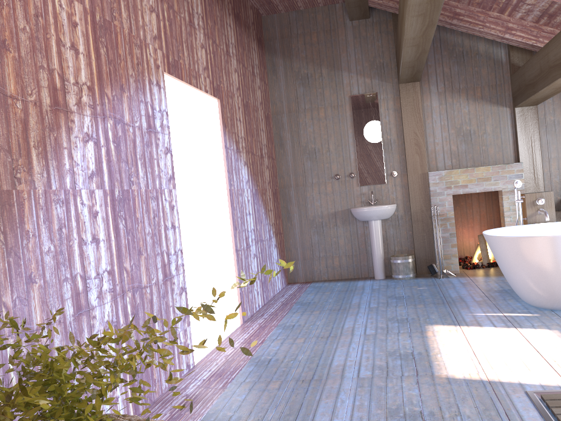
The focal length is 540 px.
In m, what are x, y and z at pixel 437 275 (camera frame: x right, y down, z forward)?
(1.96, 0.81, 6.65)

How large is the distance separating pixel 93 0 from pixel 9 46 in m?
0.86

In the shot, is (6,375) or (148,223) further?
(148,223)

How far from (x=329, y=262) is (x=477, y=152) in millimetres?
2378

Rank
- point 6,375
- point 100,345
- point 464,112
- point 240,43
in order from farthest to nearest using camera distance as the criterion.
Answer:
point 464,112, point 240,43, point 6,375, point 100,345

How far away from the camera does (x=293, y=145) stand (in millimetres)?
7253

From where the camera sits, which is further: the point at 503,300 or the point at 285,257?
the point at 285,257

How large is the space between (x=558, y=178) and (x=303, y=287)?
11.3 ft

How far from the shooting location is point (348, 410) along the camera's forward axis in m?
2.81

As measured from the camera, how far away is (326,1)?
6947 mm

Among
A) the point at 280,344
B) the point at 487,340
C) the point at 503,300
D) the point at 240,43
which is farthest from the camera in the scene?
the point at 240,43

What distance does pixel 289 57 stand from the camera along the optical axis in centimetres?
722

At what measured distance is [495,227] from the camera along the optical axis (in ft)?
25.9

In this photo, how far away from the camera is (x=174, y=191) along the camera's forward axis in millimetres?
3887

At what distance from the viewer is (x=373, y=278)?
698 cm

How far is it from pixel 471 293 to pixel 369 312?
1157mm

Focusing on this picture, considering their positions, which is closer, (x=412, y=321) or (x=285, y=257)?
(x=412, y=321)

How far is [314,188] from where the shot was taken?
23.7 ft

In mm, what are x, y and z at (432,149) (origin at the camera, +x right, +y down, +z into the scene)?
(1957, -781, 6896)

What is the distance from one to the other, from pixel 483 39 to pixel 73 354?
22.4ft

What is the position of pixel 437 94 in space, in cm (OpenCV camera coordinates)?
(201, -149, 686)

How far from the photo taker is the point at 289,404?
297cm

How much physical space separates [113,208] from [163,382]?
120 centimetres
